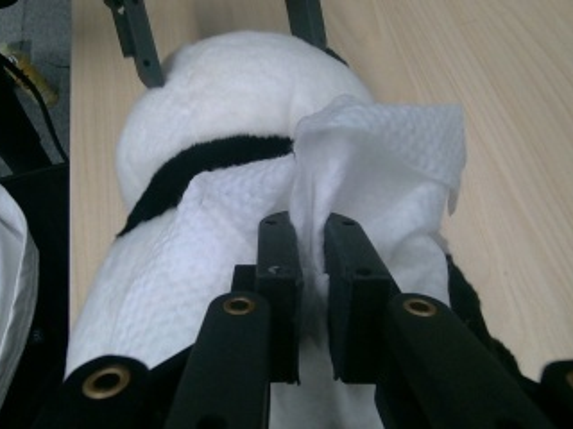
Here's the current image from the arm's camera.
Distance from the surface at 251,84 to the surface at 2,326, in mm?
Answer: 273 millimetres
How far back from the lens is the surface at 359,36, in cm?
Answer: The camera is 32.1 centimetres from the surface at 359,36.
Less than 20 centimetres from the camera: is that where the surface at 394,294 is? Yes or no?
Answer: yes
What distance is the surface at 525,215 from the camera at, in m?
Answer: I'd estimate 0.250 metres.
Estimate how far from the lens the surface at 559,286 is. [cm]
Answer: The surface at 559,286 sits about 23.1 centimetres away.
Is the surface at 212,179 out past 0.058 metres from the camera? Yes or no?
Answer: yes
